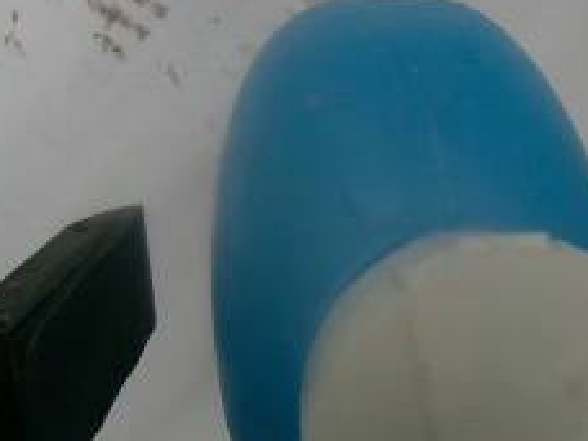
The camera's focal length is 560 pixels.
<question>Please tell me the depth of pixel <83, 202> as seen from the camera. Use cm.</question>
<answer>About 22.6 cm</answer>
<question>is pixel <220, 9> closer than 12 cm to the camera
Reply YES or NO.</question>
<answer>NO</answer>
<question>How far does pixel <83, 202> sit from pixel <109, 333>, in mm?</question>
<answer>About 155 mm</answer>
